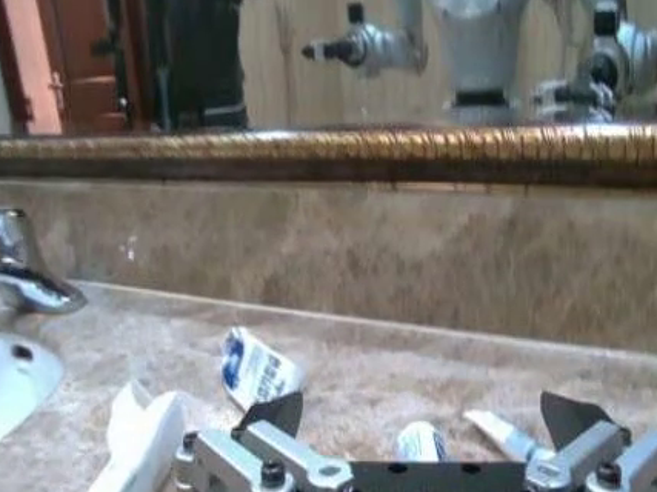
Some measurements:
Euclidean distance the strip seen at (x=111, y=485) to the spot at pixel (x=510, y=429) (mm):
298
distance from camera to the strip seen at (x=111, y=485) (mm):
372
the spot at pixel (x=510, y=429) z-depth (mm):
395
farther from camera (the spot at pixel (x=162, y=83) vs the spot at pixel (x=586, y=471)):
spot at pixel (x=162, y=83)
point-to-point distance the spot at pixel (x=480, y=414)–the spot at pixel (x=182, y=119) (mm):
1603
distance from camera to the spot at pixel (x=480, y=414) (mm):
434
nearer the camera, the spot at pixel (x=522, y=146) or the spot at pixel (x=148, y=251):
spot at pixel (x=522, y=146)
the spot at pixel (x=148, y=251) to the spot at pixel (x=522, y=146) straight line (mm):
551
